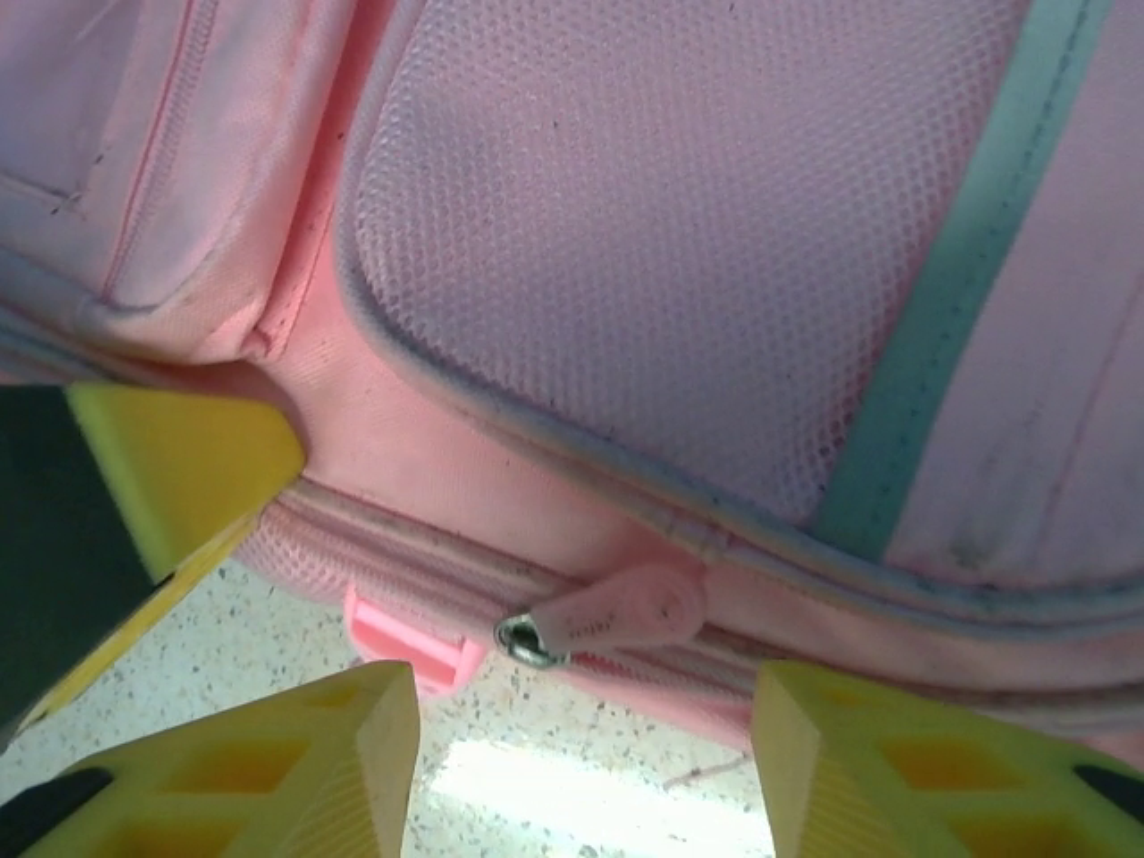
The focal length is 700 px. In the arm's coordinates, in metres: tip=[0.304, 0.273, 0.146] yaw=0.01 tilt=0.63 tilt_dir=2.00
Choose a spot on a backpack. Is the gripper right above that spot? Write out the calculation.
Backpack: pixel (692, 338)
Where the gripper would land: (623, 662)
Gap right in the image ≈ 0.014 m
Gap up in the image ≈ 0.049 m
Image right, in the arm's axes = (cos(yaw), sin(yaw)) = (cos(0.01), sin(0.01)) = (1.000, 0.010)
Image up, in the arm's axes = (-sin(yaw), cos(yaw)) = (-0.010, 1.000)
Move = gap right × image right + gap up × image up = 0.014 × (1.000, 0.010) + 0.049 × (-0.010, 1.000) = (0.014, 0.049) m
Goal = tip + move = (0.304, 0.273) + (0.014, 0.049) = (0.318, 0.322) m
Length of the move = √(0.014² + 0.049²) = 0.051 m
Lined up (within 0.02 m)? 0.051 ≥ 0.02, so no
